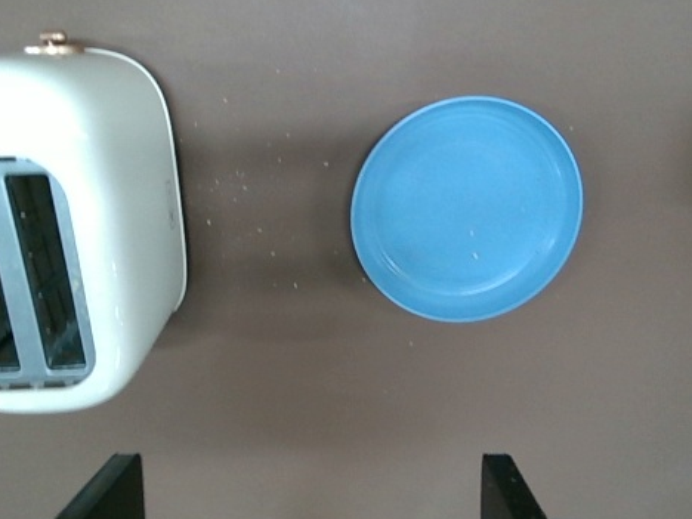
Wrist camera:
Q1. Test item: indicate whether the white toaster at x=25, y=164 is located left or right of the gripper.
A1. left

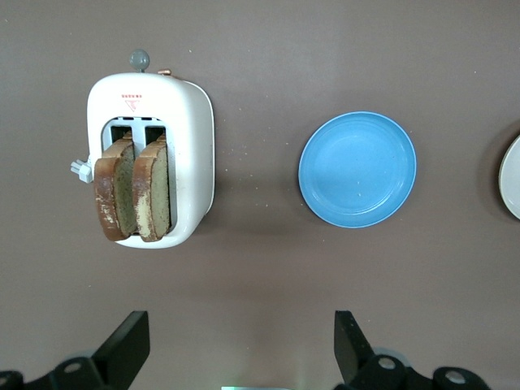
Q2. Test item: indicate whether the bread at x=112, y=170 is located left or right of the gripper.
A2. left

